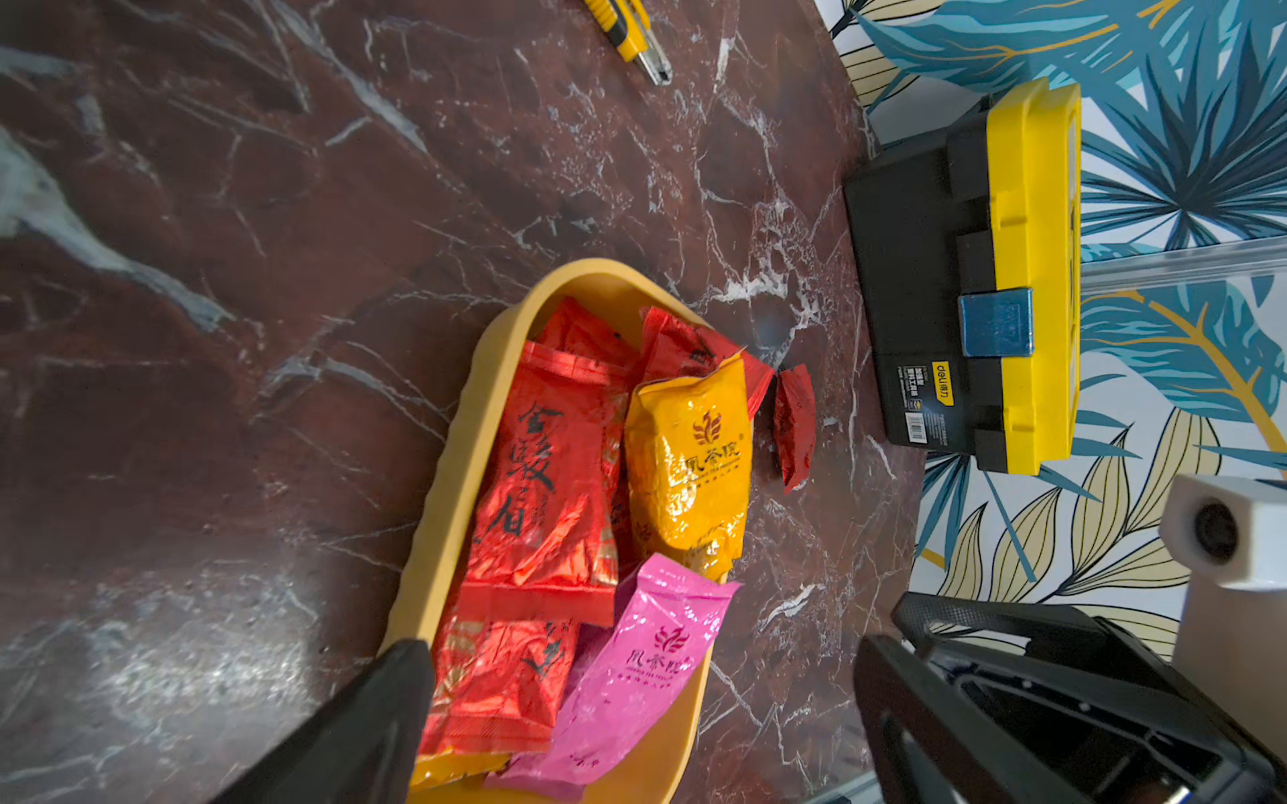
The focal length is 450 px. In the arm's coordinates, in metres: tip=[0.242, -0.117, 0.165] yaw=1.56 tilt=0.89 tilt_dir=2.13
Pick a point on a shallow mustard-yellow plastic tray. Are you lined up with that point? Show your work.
Shallow mustard-yellow plastic tray: at (614, 291)
Going straight down, the gripper lands at: (476, 559)
Offset right in the picture ≈ 0.075 m
Offset up in the picture ≈ 0.094 m
Picture right, in the arm's axes = (cos(yaw), sin(yaw)) = (cos(1.56), sin(1.56)) = (0.011, 1.000)
Picture up, in the arm's axes = (-sin(yaw), cos(yaw)) = (-1.000, 0.011)
Move = offset right × picture right + offset up × picture up = 0.075 × (0.011, 1.000) + 0.094 × (-1.000, 0.011) = (-0.093, 0.076) m
New position = tip + move = (0.242, -0.117) + (-0.093, 0.076) = (0.149, -0.041) m
Distance to move = √((-0.093)² + 0.076²) = 0.120 m
Lined up (within 0.02 m)? 0.120 ≥ 0.02, so no
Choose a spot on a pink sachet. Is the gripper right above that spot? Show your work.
Pink sachet: at (637, 662)
Going straight down, the gripper lands at: (476, 559)
Offset right in the picture ≈ 0.064 m
Offset up in the picture ≈ -0.054 m
Picture right, in the arm's axes = (cos(yaw), sin(yaw)) = (cos(1.56), sin(1.56)) = (0.011, 1.000)
Picture up, in the arm's axes = (-sin(yaw), cos(yaw)) = (-1.000, 0.011)
Move = offset right × picture right + offset up × picture up = 0.064 × (0.011, 1.000) + (-0.054) × (-1.000, 0.011) = (0.055, 0.063) m
New position = tip + move = (0.242, -0.117) + (0.055, 0.063) = (0.297, -0.054) m
Distance to move = √(0.055² + 0.063²) = 0.084 m
Lined up (within 0.02 m)? 0.084 ≥ 0.02, so no
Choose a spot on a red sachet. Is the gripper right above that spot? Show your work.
Red sachet: at (798, 409)
Going straight down, the gripper lands at: (476, 559)
Offset right in the picture ≈ 0.310 m
Offset up in the picture ≈ 0.032 m
Picture right, in the arm's axes = (cos(yaw), sin(yaw)) = (cos(1.56), sin(1.56)) = (0.011, 1.000)
Picture up, in the arm's axes = (-sin(yaw), cos(yaw)) = (-1.000, 0.011)
Move = offset right × picture right + offset up × picture up = 0.310 × (0.011, 1.000) + 0.032 × (-1.000, 0.011) = (-0.029, 0.310) m
New position = tip + move = (0.242, -0.117) + (-0.029, 0.310) = (0.213, 0.193) m
Distance to move = √((-0.029)² + 0.310²) = 0.311 m
Lined up (within 0.02 m)? 0.311 ≥ 0.02, so no
